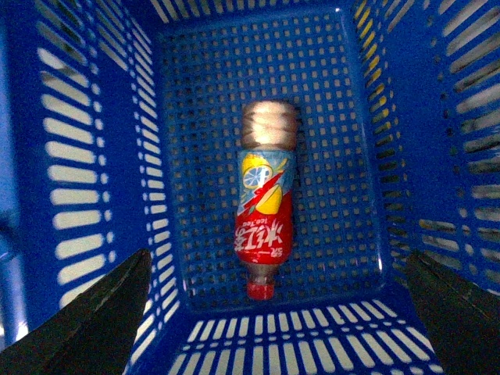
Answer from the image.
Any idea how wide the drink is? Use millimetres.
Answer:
55
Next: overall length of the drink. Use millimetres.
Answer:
216
